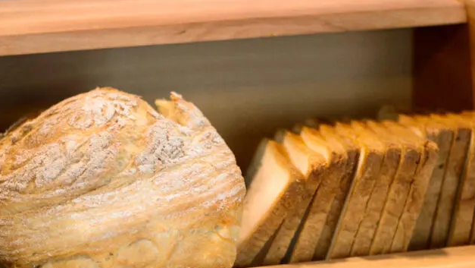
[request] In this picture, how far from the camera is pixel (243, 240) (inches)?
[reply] 43.6 in
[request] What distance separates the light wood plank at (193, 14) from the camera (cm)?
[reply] 112.0 cm
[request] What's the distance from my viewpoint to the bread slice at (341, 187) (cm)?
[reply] 111.1 cm
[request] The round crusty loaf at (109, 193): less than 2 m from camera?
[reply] yes
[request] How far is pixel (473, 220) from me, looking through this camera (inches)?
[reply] 45.3 in
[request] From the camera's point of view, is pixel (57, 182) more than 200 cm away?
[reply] no
